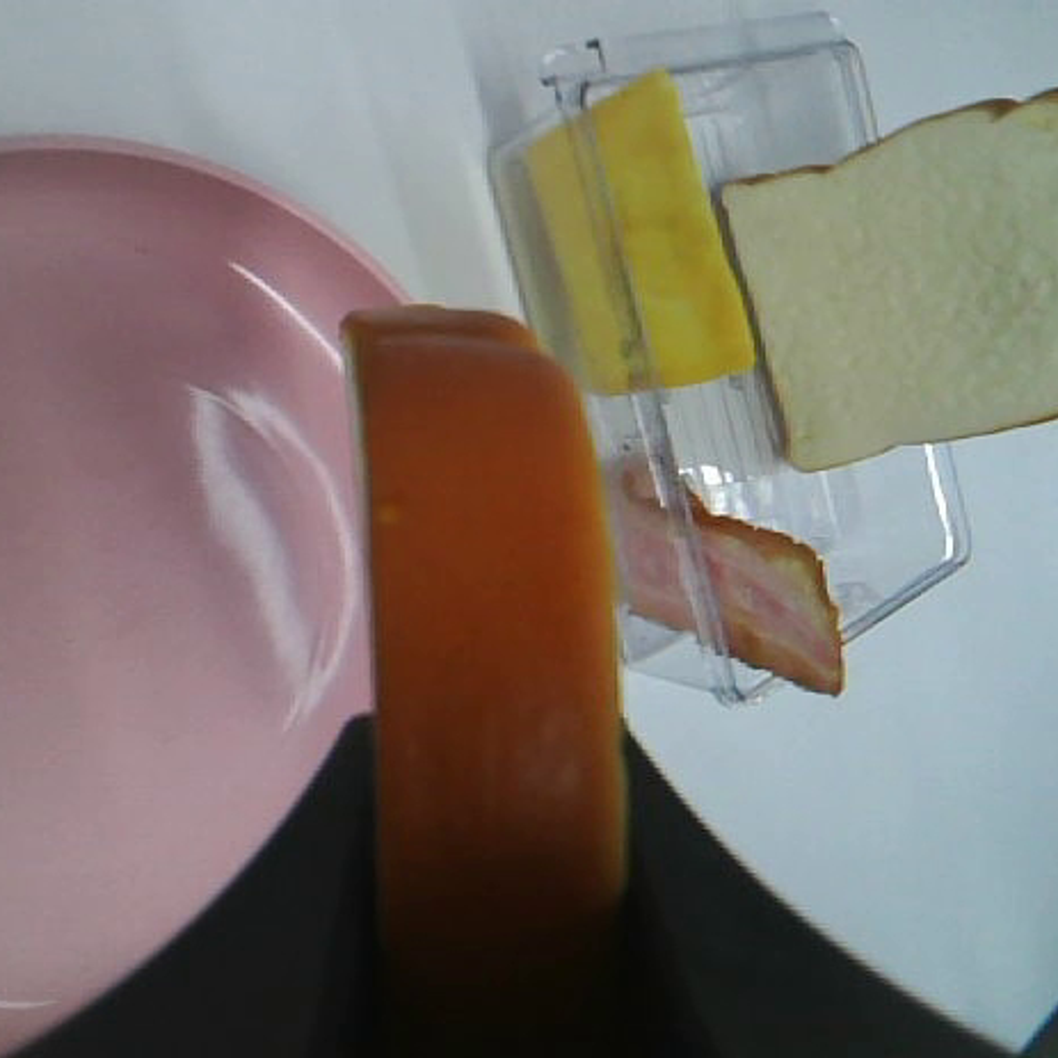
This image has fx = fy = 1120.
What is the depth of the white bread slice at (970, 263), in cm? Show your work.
Physical span: about 10.0 cm
Edge pixels: (933, 117), (1013, 427)
Span in the image = sqrt((1013 - 933)^2 + (427 - 117)^2) = 320 px
Distance from the camera = focal length * physical span / span in the image = 1120 * 10.0 / 320 = 35.0 cm
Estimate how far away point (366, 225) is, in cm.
32.5
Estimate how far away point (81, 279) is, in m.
0.268
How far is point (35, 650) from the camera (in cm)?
26.0
